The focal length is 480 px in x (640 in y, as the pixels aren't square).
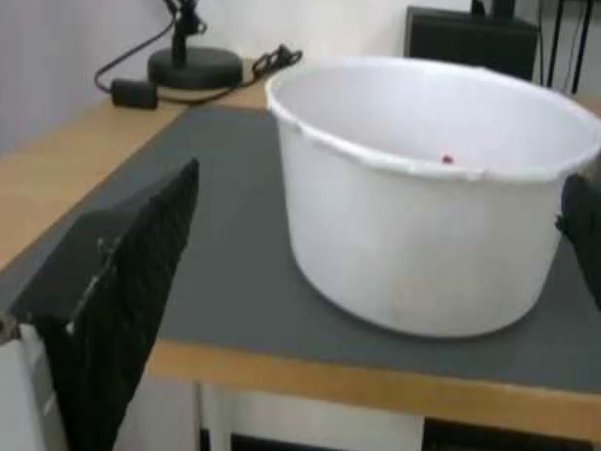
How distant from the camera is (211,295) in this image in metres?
0.319

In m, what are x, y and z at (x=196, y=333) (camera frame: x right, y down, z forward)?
(-0.062, 0.048, 0.294)

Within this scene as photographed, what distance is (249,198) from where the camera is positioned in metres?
0.431

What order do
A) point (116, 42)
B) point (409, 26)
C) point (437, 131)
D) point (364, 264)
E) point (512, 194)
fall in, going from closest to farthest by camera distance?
point (512, 194), point (364, 264), point (437, 131), point (409, 26), point (116, 42)

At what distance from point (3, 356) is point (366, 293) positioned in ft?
0.751

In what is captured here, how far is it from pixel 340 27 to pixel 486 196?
0.687 m

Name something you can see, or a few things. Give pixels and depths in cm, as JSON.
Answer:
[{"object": "bowl", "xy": [431, 199], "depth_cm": 24.1}]

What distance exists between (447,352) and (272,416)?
0.969 meters

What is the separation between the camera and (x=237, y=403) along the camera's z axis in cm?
119.7

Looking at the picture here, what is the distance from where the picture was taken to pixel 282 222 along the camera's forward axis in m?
0.398

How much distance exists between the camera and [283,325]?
0.981 feet

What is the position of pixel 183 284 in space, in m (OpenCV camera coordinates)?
(-0.078, 0.029, 0.328)

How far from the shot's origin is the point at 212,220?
396 mm

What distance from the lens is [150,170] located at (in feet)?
1.532

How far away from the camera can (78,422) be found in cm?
8.2

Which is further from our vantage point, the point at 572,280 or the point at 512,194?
the point at 572,280

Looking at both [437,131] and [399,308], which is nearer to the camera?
[399,308]

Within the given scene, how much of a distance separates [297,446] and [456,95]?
94.1cm
